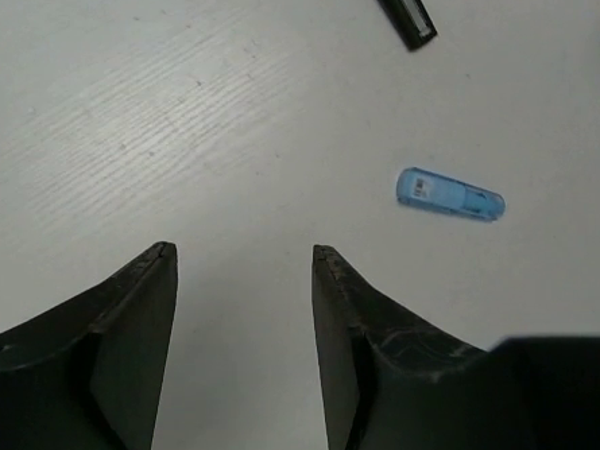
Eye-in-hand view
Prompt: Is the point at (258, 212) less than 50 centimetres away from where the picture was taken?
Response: yes

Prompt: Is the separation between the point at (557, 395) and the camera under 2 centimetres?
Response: no

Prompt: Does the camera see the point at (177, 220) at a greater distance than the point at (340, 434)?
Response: yes

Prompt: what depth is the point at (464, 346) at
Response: approximately 8.2 centimetres

